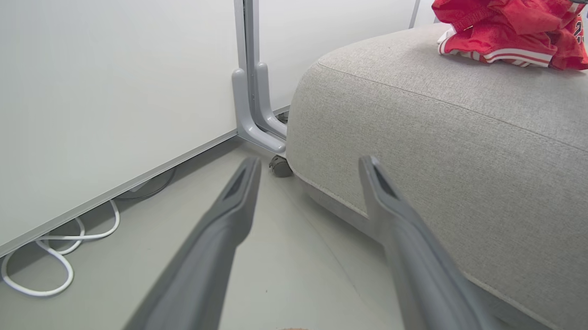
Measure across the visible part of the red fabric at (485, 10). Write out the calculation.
Physical size ≈ 19.9 cm
Edge pixels: (433, 5), (580, 19)
Size in pixels = √((580 - 433)² + (19 - 5)²) = 148 px
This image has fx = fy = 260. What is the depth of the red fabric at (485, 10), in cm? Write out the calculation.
Distance from the camera = focal length · physical size / size in pixels = 260 · 19.9 / 148 = 35.0 cm
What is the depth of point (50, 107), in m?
0.378
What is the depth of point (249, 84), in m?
0.719
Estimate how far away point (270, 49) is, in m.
0.714
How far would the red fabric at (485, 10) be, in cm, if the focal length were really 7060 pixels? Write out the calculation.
Distance from the camera = focal length · physical size / size in pixels = 7060 · 19.9 / 148 = 949.3 cm
